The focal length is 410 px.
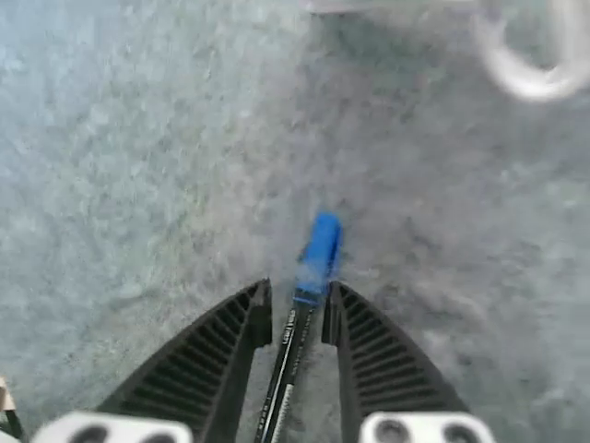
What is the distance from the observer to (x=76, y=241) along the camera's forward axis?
21.0 centimetres

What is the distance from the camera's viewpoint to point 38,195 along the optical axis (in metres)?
0.218

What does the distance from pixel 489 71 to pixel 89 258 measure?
24.9 centimetres

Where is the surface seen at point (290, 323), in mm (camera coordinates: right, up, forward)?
(-6, -46, 190)

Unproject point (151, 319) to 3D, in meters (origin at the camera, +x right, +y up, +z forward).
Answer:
(-0.072, -0.046, 0.197)

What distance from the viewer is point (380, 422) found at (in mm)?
77

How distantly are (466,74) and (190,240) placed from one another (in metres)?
0.189

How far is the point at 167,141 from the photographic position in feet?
0.759

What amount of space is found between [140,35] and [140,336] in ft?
0.601

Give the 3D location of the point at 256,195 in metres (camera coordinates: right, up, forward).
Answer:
(-0.025, 0.014, 0.220)

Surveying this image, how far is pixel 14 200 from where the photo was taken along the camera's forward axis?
0.217 meters

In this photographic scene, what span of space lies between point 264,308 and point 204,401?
4.0 centimetres

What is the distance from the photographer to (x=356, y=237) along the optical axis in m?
0.212

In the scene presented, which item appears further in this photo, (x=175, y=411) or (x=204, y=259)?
(x=204, y=259)

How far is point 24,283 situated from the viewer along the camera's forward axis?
0.662ft

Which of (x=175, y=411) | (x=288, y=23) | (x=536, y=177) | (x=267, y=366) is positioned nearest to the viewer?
(x=175, y=411)

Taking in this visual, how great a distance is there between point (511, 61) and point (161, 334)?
0.254 metres

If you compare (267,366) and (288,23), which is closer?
(267,366)

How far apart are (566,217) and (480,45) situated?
119 mm

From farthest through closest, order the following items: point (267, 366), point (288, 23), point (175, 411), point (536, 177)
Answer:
point (288, 23) > point (536, 177) > point (267, 366) > point (175, 411)

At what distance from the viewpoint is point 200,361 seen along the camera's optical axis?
0.095 m

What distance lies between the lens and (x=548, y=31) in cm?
26.7

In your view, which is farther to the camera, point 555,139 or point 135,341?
point 555,139
